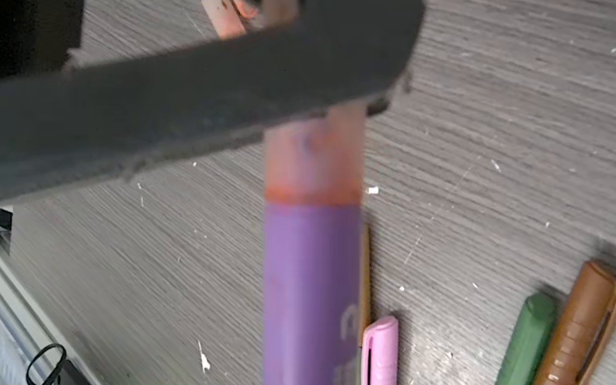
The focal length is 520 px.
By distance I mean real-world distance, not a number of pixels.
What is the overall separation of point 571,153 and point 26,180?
198mm

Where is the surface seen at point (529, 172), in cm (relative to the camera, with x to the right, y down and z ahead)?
(9.1, -0.7, 21.4)

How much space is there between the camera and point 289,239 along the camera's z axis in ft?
0.230

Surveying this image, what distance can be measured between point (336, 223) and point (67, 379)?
497mm

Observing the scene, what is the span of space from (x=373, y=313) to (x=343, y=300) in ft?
0.667

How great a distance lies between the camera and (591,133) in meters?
0.198

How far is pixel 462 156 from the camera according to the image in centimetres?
23.3

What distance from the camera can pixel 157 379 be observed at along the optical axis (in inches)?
16.06

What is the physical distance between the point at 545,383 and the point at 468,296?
0.048m

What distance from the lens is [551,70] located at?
0.208 meters

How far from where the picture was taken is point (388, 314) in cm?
26.1

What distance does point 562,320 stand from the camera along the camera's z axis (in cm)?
19.5

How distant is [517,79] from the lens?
0.709 ft

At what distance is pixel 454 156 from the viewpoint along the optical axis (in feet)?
0.771

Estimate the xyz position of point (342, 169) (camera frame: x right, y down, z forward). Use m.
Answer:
(0.005, -0.003, 0.070)

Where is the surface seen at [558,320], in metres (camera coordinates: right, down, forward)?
(0.100, 0.049, 0.205)
